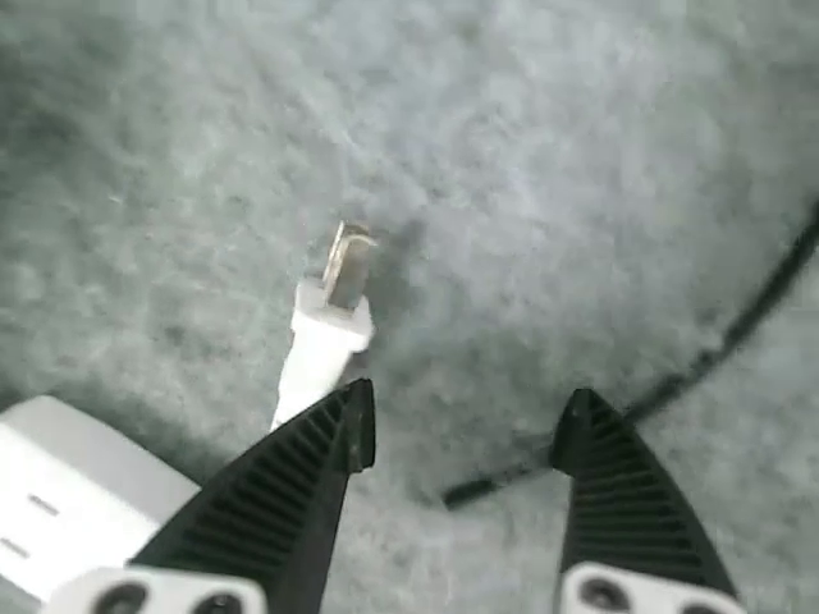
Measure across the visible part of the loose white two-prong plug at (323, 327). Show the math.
Real span ≈ 1.7 cm
Endpoints: (291, 322), (371, 336)
Span in pixels = √((371 - 291)² + (336 - 322)²) = 81 px
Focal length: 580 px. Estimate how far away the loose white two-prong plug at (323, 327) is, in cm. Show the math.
Depth = focal length · real span / span in pixels = 580 · 1.7 / 81 = 12.2 cm
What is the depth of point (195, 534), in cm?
8.4
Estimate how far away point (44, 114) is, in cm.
11.3
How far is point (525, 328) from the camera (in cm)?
12.7
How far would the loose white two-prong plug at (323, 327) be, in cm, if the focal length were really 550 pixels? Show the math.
Depth = focal length · real span / span in pixels = 550 · 1.7 / 81 = 11.5 cm
